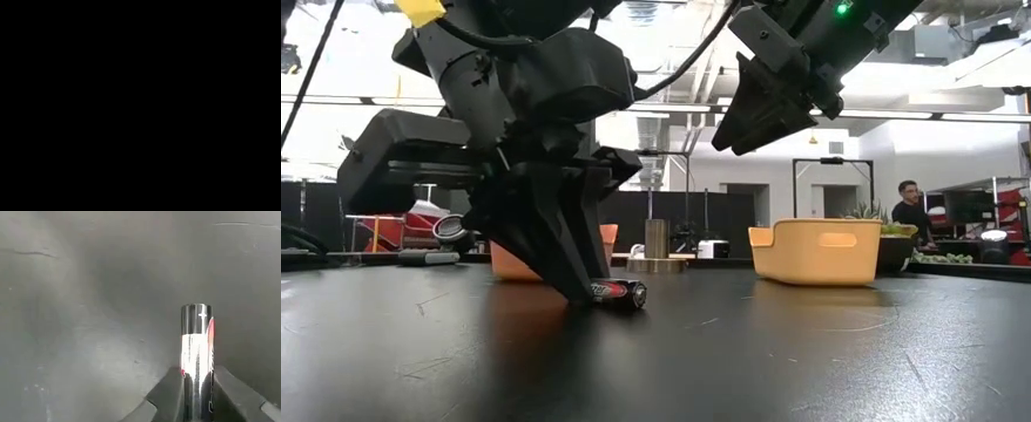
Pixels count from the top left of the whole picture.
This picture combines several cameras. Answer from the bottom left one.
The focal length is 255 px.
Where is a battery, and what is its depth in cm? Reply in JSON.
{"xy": [197, 362], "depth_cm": 9.9}
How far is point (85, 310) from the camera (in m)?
0.114
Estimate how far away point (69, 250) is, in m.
0.120
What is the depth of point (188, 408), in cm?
9.7
